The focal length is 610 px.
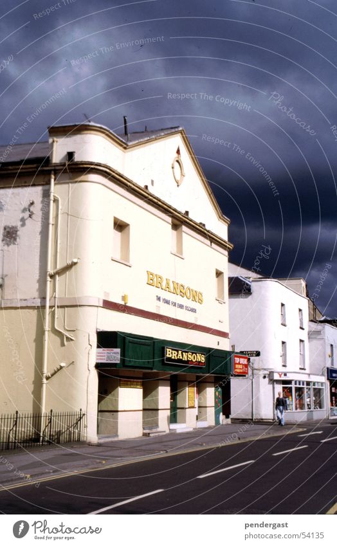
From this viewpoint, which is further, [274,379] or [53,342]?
[274,379]

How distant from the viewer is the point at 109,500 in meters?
10.8

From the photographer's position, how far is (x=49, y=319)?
2334 centimetres

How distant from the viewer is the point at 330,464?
1688 cm

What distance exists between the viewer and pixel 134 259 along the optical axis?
2628 centimetres

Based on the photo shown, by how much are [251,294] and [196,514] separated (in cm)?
3618

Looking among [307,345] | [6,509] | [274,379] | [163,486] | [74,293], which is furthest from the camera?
[307,345]

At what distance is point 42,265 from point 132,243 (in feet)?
13.9

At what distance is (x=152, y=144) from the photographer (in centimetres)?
2830

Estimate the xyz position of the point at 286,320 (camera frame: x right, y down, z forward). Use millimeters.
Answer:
(9056, 3652, 46781)

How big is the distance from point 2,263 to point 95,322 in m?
4.56

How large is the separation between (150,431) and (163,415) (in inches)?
65.8

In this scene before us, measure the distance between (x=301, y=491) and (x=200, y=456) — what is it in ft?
26.5

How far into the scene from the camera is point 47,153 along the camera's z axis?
25734mm

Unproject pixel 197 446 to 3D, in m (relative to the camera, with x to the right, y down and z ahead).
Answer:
(1.09, 6.59, 23.14)

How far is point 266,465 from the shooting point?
16.6 metres

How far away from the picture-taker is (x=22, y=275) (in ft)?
78.8

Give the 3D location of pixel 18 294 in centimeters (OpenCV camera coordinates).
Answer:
(-590, 86, 2394)

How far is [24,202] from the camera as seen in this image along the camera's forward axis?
24.4m

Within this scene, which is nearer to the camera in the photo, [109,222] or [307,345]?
[109,222]

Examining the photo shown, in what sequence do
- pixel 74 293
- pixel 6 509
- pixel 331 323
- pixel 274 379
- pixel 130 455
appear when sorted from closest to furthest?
pixel 6 509, pixel 130 455, pixel 74 293, pixel 274 379, pixel 331 323

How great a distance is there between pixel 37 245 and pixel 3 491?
1309 cm

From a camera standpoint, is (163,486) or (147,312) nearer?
(163,486)
